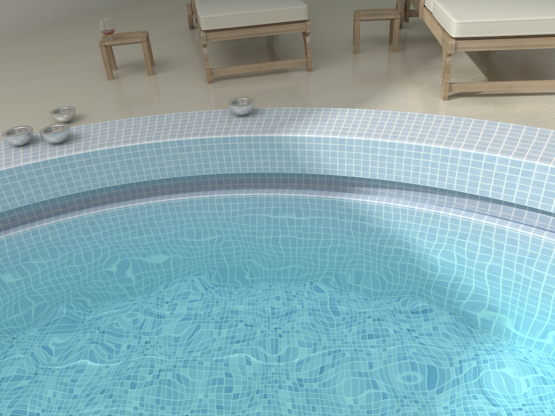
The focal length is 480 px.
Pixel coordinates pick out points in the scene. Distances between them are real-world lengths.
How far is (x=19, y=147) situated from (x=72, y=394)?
4.40 feet

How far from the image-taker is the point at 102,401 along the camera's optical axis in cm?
149

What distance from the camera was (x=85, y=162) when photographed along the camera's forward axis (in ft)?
7.46

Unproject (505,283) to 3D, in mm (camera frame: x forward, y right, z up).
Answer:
(1817, 862, -286)

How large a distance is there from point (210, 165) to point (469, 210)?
1.25 meters

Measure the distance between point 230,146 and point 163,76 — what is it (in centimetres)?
139

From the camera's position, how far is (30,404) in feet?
4.91

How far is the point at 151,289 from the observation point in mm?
1913

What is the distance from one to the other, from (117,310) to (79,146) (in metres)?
0.89

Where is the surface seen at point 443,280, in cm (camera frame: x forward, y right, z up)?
(185, 64, -28)

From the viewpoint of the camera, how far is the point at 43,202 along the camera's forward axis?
2.40 meters

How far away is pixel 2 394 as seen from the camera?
154cm

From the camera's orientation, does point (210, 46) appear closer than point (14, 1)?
Yes

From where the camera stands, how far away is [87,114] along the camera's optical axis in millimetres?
2876

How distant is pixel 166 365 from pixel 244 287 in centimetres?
43

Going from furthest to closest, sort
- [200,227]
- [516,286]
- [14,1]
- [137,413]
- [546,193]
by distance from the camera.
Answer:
[14,1] > [200,227] > [546,193] > [516,286] > [137,413]

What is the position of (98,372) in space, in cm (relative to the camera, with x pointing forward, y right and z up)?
(158, -59, -54)

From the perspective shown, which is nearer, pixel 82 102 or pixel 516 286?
pixel 516 286

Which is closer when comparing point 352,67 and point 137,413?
point 137,413

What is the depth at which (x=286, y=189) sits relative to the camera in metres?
2.50

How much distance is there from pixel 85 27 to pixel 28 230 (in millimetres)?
3448

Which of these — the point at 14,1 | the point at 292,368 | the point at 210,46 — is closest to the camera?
the point at 292,368

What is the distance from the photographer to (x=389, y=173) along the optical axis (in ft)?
7.31
